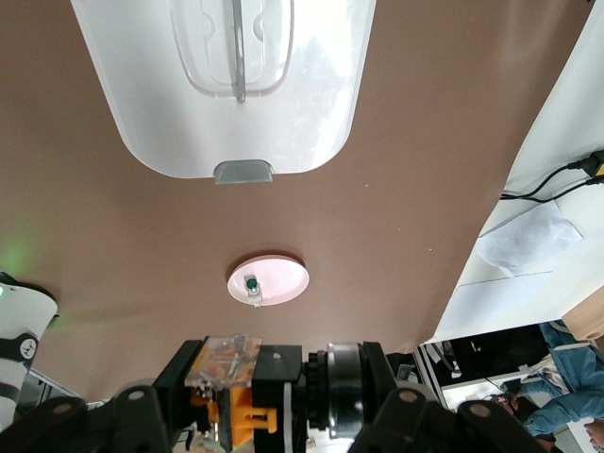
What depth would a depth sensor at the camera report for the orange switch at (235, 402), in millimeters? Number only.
122
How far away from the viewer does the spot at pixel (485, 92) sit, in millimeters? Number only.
561
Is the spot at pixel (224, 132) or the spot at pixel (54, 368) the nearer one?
spot at pixel (224, 132)
